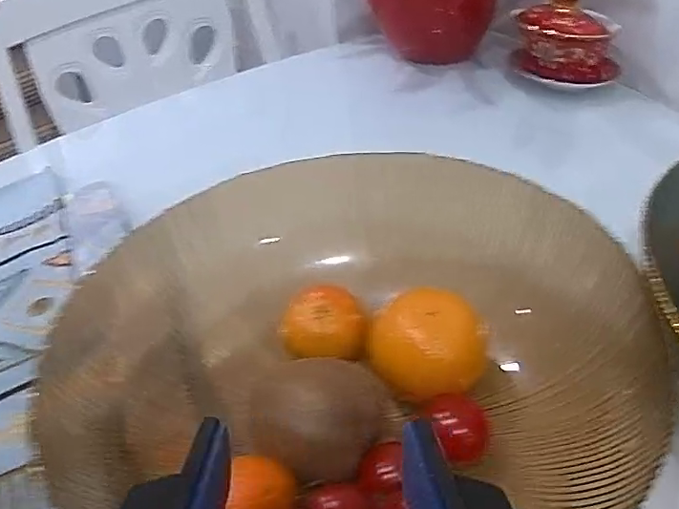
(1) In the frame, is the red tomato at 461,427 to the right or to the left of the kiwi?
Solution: right
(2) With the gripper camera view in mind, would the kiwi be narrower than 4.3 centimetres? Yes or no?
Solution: no
